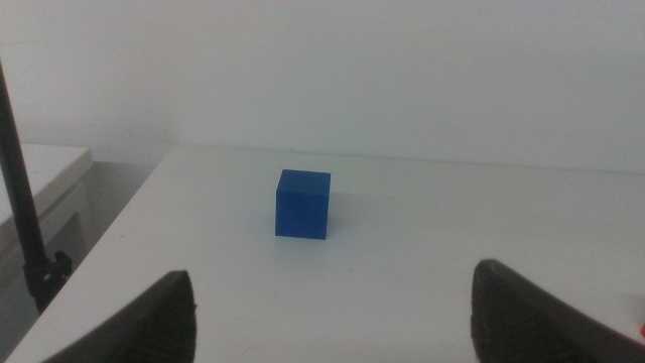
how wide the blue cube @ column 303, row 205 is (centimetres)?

about 5.0 centimetres

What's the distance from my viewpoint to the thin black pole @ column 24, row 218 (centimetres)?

about 43.5 centimetres

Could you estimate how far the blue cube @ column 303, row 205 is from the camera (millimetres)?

about 442 millimetres

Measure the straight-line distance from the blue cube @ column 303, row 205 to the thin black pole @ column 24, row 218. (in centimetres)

about 26.5 centimetres

